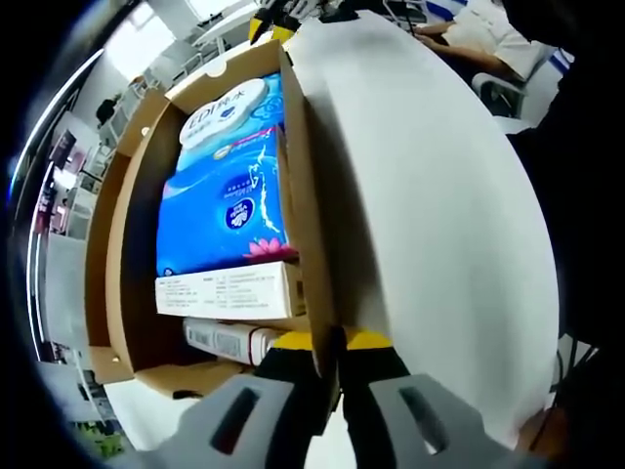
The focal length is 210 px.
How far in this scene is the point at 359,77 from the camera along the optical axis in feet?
0.675

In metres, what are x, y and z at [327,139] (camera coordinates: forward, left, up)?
(0.187, -0.001, 0.097)

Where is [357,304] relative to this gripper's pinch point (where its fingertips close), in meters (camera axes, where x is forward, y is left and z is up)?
(0.020, -0.025, 0.002)

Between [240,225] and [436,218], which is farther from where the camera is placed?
[436,218]

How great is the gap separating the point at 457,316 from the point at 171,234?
0.777 feet

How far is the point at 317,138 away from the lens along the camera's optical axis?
18.9cm

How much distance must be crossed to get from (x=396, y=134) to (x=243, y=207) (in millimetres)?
153

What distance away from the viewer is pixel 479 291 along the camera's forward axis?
0.125 metres

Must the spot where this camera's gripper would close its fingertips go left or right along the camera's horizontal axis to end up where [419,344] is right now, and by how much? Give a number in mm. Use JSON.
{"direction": "right", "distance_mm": 71}

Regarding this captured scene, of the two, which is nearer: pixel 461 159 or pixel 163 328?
pixel 163 328

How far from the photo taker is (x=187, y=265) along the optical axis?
5.14 inches

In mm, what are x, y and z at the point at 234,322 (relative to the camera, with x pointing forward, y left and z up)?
(144, 74, -68)

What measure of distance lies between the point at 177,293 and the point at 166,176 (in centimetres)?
13.2

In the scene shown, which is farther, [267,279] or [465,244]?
[465,244]

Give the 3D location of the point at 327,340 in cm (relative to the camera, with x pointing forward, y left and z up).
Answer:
(9.4, 0.0, -5.1)

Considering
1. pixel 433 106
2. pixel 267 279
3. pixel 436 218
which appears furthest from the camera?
pixel 433 106

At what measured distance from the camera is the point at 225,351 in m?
0.132

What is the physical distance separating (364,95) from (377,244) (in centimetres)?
17.5

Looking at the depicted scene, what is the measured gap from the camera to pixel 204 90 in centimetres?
16.5

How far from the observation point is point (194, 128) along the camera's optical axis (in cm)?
16.3

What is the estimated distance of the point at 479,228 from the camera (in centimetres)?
13.7

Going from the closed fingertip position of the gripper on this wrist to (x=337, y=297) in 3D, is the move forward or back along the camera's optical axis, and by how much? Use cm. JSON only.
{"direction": "forward", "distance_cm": 2.3}

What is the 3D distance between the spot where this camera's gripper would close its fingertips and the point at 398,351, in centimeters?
6.5

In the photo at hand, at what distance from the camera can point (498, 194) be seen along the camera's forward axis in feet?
0.453

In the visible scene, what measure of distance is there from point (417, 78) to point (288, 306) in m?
0.292

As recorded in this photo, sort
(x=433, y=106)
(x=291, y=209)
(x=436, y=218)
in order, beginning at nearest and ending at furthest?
(x=291, y=209), (x=436, y=218), (x=433, y=106)

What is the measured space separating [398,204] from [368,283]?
0.066 metres
